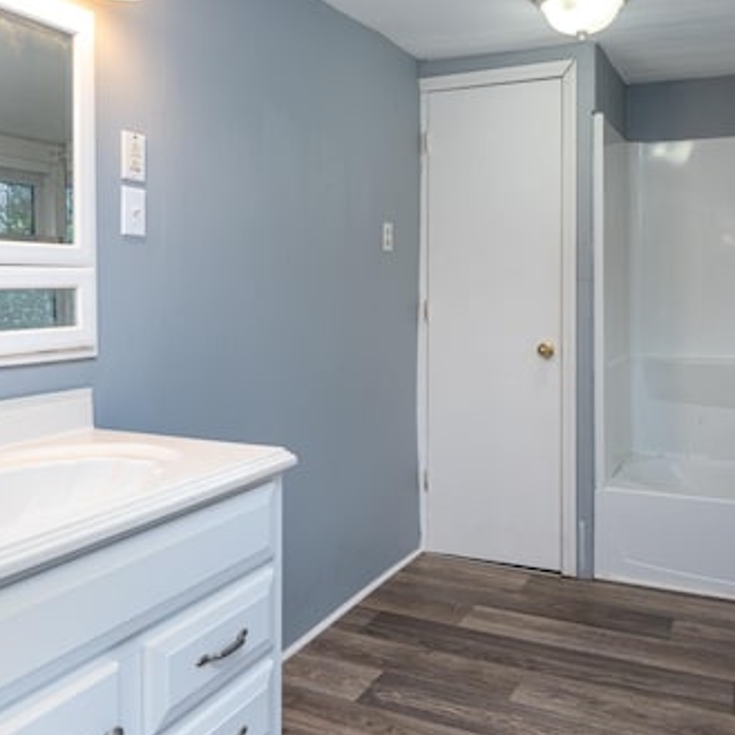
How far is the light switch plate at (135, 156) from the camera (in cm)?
177.3
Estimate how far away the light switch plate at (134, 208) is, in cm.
177.7
